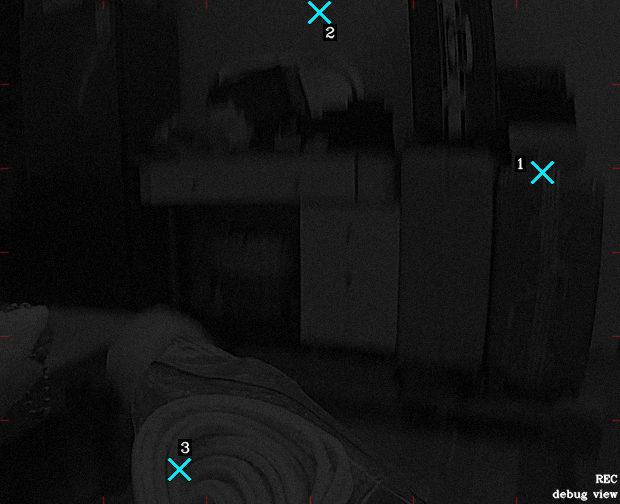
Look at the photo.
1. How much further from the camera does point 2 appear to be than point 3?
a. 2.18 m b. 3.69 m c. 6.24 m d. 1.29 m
a.
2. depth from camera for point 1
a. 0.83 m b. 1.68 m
b.
